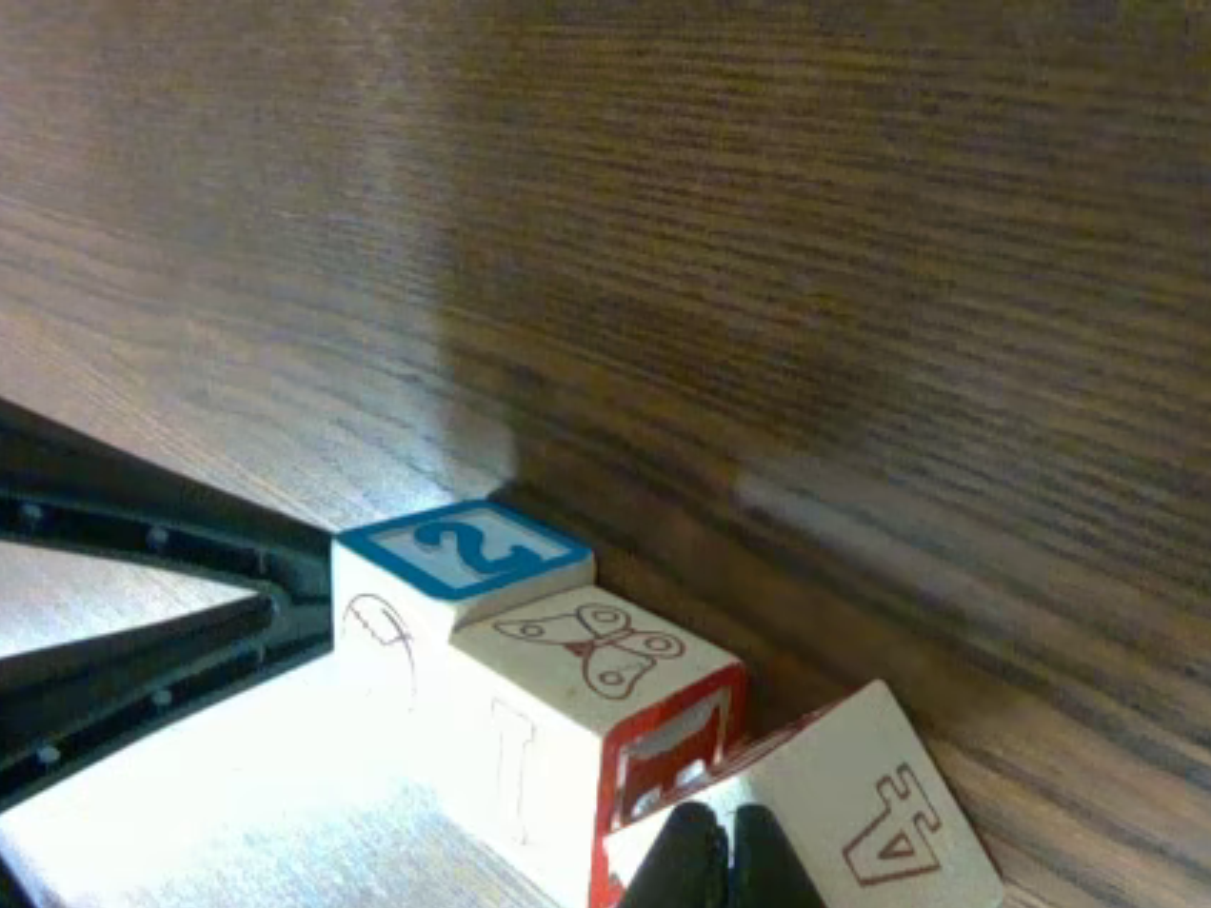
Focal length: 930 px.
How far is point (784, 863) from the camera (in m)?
0.078
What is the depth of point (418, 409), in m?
0.172
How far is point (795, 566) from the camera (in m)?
0.125
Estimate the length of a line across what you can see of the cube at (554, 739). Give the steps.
Physical size ~ 3.8 cm
Endpoints: (482, 835), (650, 615)
Size in pixels = sqrt((650 - 482)**2 + (835 - 615)**2) = 277 px
